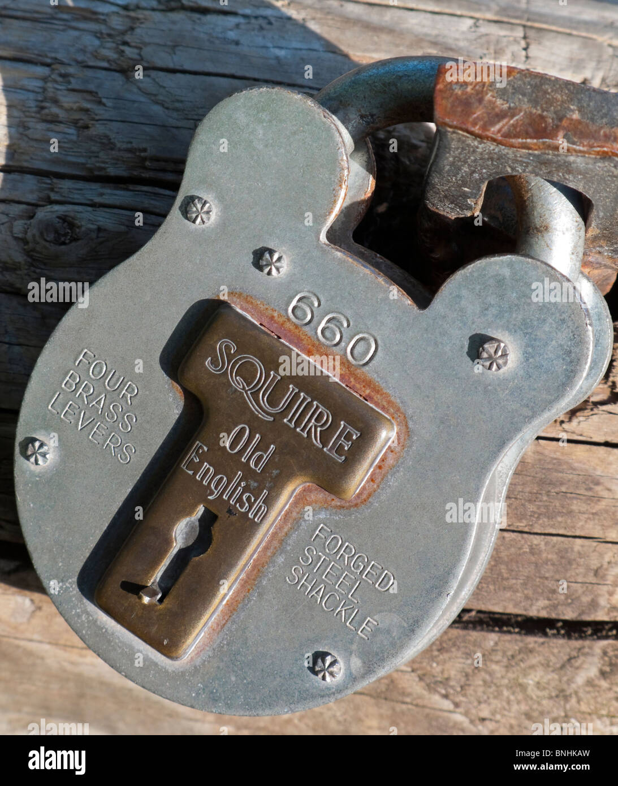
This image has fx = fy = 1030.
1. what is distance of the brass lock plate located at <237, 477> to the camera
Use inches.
Around 5.4 in.
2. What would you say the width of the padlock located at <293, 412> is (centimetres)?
Just about 6.3 cm.
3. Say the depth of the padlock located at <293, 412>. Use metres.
Looks like 0.136 m.
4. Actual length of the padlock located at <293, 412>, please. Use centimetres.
around 9.1 cm
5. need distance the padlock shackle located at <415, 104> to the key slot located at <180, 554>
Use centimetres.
Just about 6.8 cm.
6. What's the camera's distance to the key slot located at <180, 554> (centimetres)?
14.0 cm, roughly.
